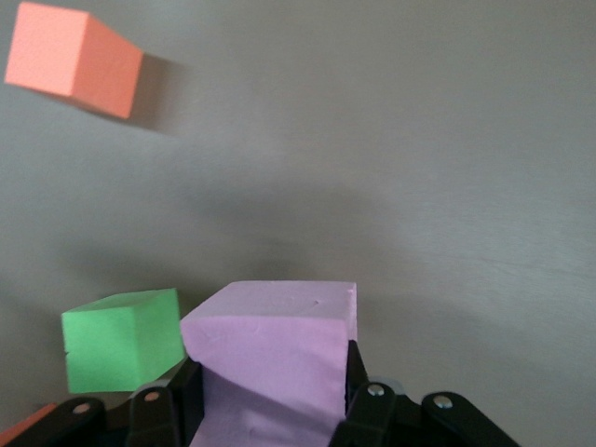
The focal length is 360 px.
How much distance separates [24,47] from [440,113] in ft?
1.011

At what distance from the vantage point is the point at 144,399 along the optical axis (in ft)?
0.363

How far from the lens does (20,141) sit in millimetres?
340

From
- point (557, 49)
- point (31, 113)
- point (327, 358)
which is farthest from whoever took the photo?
point (31, 113)

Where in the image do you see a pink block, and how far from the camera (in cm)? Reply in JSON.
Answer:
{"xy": [270, 358], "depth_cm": 13.1}

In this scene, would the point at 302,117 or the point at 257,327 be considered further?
the point at 302,117

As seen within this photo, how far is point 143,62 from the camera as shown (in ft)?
1.021

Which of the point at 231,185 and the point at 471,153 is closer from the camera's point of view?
the point at 471,153

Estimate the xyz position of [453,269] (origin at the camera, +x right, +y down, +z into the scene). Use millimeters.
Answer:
(111, 32, 260)

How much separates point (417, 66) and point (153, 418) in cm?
26.9

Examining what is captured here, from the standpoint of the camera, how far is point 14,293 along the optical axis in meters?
0.342

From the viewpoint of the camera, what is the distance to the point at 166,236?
309 millimetres

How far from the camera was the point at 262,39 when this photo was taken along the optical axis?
0.947ft

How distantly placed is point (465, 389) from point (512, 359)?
0.130 ft

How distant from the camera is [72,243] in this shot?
32.9 cm

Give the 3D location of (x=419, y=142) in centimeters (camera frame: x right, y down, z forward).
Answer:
(8.8, -6.1, 26.4)

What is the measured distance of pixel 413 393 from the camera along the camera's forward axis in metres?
0.267

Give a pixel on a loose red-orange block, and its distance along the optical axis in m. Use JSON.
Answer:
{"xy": [74, 60], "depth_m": 0.254}

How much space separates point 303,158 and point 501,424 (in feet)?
0.793
